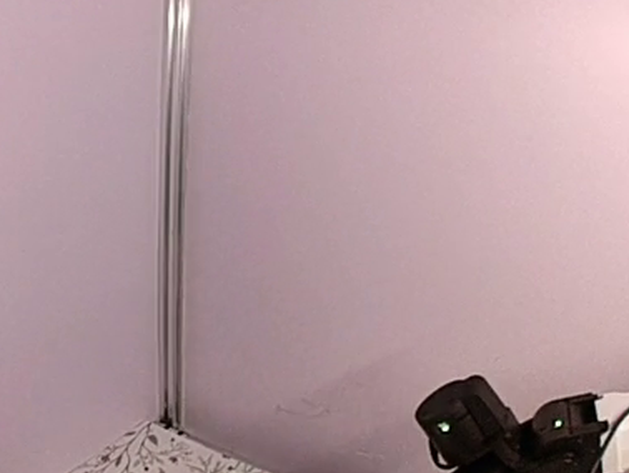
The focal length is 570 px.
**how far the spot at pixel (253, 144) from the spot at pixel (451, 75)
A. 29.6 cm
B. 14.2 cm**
A. 29.6 cm

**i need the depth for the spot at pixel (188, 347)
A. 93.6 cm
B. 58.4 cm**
A. 93.6 cm

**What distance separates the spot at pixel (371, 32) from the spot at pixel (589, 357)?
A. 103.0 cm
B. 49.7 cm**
B. 49.7 cm

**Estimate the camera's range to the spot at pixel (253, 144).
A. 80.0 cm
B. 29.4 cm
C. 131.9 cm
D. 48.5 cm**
A. 80.0 cm

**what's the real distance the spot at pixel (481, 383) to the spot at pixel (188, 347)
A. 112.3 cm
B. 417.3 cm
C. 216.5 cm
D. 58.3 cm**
D. 58.3 cm

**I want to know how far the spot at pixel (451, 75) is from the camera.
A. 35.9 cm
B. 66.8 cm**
B. 66.8 cm

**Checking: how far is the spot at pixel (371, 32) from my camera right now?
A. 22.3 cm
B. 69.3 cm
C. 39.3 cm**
B. 69.3 cm

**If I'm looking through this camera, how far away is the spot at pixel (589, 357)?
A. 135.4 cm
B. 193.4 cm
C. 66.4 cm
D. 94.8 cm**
C. 66.4 cm

